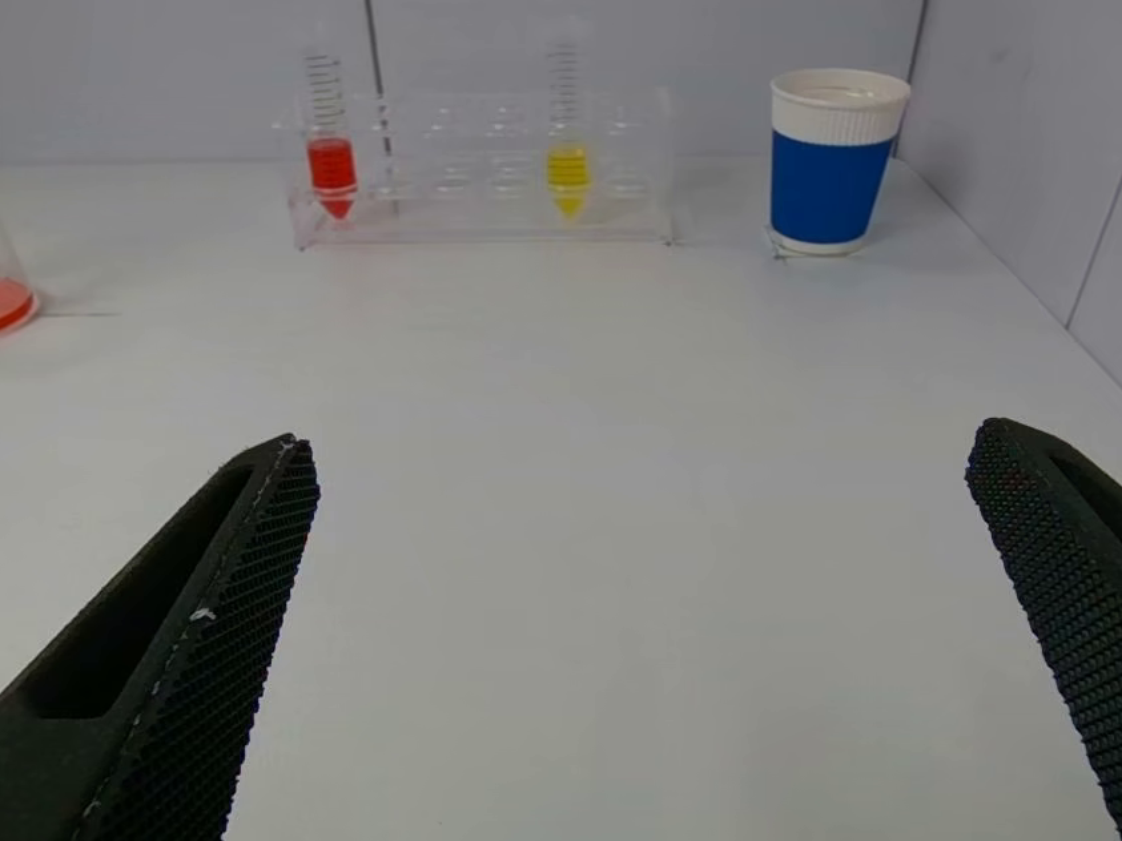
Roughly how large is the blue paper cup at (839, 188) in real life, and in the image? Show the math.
True size ~ 11.1 cm
Edges: (838, 255), (841, 70)
Size in pixels = sqrt((841 - 838)**2 + (255 - 70)**2) = 185 px
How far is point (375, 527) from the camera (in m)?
0.33
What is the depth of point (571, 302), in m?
0.47
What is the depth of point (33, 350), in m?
0.44
